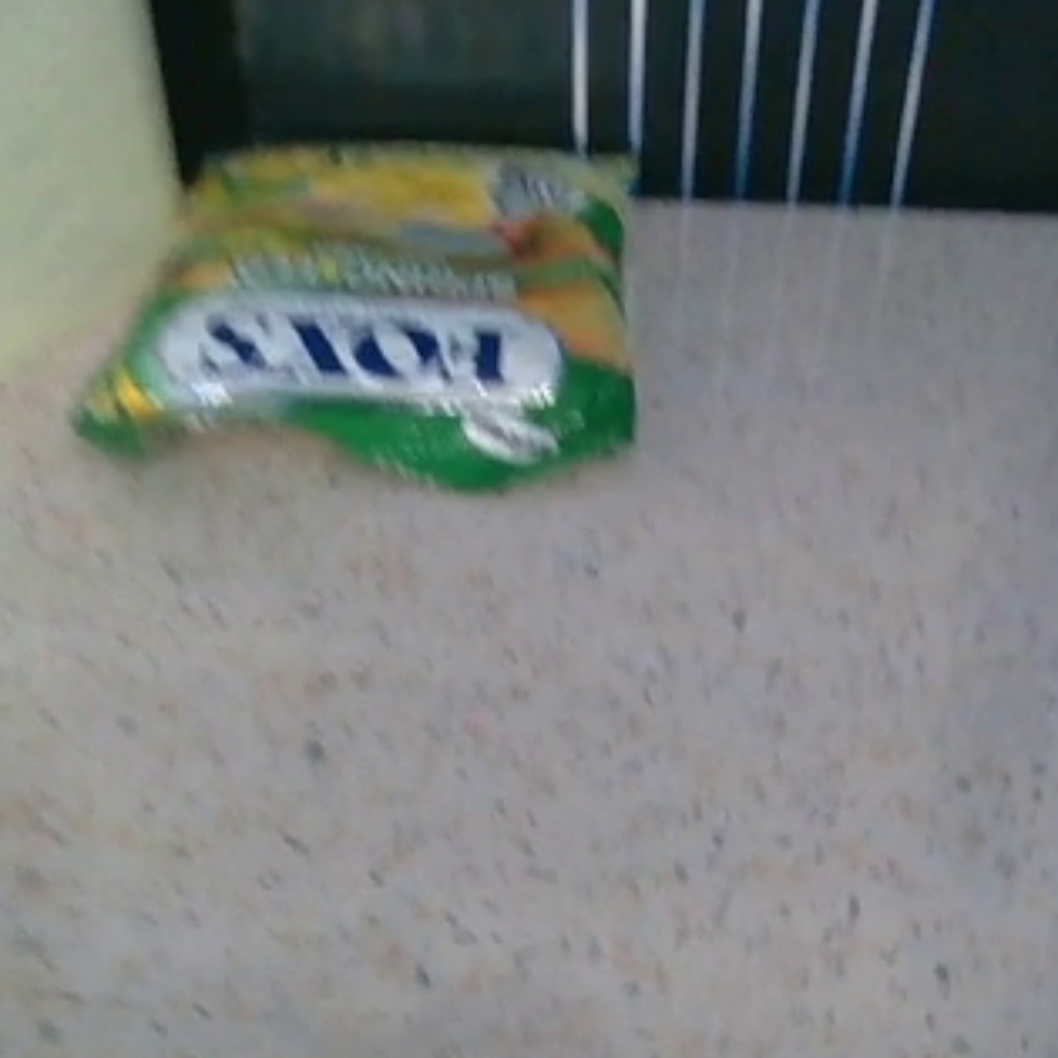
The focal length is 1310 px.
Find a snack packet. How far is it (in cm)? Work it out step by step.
Pixel: (411, 303)
Opposite edges: (149, 300), (621, 326)
Apparent size = sqrt((621 - 149)**2 + (326 - 300)**2) = 473 px
True size ~ 12.0 cm
Depth = focal length * true size / apparent size = 1310 * 12.0 / 473 = 33.2 cm
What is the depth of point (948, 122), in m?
0.440
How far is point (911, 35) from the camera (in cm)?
42.0
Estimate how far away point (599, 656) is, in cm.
28.0
